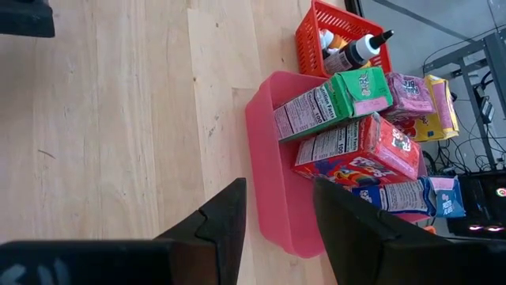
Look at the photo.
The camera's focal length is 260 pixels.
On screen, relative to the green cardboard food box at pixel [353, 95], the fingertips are lower.
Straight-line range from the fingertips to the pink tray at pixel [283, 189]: 5.1 in.
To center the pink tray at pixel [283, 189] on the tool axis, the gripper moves 0.6 in to the right and 2.6 in down.
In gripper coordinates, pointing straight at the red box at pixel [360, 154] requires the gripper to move down.
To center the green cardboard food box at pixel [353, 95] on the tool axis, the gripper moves 3.1 in to the right and 0.6 in up.
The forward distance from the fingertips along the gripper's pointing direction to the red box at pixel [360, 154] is 4.8 in.
